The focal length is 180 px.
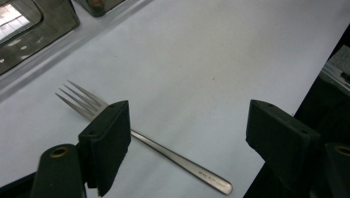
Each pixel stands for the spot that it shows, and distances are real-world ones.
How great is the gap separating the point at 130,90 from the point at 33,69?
10.5cm

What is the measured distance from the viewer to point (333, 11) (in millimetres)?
295

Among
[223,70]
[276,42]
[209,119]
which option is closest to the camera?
[209,119]

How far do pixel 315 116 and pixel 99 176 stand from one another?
30.7 centimetres

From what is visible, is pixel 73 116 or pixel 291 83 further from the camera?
pixel 291 83

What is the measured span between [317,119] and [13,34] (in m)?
0.382

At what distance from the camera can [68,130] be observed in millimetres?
176

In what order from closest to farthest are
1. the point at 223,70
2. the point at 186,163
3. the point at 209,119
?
the point at 186,163, the point at 209,119, the point at 223,70

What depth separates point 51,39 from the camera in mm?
197

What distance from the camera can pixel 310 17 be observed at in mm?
284

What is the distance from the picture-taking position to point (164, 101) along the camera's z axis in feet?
0.659

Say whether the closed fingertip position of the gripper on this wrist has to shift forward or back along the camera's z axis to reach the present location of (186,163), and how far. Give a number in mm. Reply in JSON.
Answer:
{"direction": "forward", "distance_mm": 66}

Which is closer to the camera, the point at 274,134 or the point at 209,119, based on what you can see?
the point at 274,134

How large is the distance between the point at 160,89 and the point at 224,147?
95 mm

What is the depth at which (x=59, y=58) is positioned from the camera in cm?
19.9

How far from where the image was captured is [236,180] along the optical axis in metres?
0.184

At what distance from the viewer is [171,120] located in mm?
194

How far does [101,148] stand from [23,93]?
0.172 meters

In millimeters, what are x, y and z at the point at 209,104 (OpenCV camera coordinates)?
(40, 6, 207)

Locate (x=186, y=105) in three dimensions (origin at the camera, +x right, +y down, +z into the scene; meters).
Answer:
(0.014, 0.007, 0.203)

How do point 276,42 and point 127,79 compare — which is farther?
point 276,42

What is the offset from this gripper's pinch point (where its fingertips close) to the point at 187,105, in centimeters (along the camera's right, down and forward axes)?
(0.5, -0.1, 9.0)

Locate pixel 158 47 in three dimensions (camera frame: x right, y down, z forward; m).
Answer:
(-0.020, -0.064, 0.223)

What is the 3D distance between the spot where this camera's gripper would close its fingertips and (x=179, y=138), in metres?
0.083

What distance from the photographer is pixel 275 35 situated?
0.259 metres

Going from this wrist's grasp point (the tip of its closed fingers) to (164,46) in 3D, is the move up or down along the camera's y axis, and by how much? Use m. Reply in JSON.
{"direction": "up", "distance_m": 0.073}

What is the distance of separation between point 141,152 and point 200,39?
0.158m
